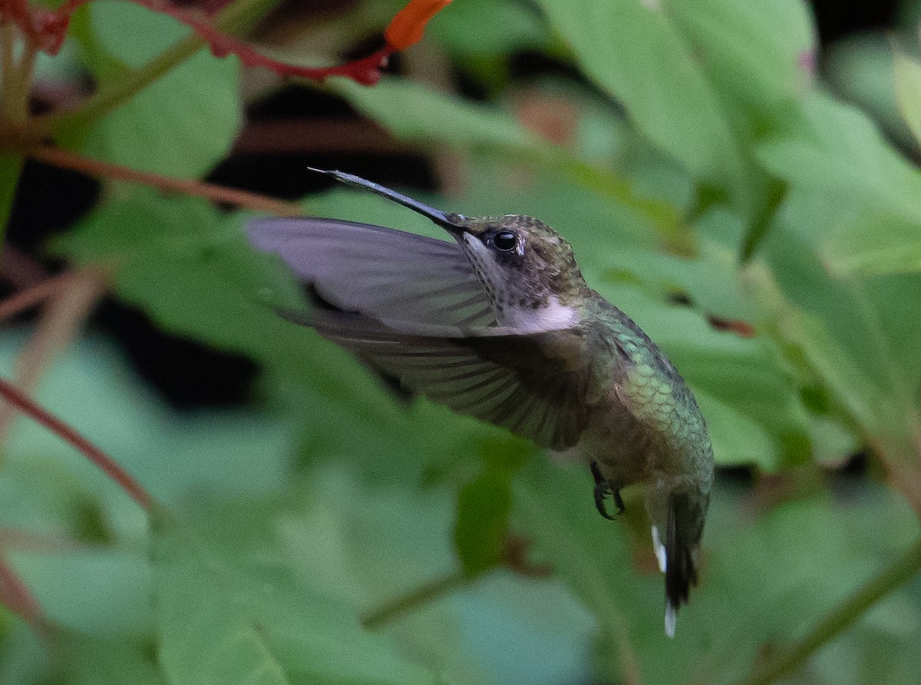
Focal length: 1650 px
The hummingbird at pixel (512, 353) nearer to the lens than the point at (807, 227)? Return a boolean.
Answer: true
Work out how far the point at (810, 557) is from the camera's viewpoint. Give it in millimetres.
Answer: The camera is 297 millimetres from the point at (810, 557).
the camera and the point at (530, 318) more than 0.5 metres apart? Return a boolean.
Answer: false
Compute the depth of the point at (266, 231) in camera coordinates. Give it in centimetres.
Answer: 20.0 centimetres, roughly.
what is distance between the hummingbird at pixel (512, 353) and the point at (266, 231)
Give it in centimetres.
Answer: ~3.3 centimetres
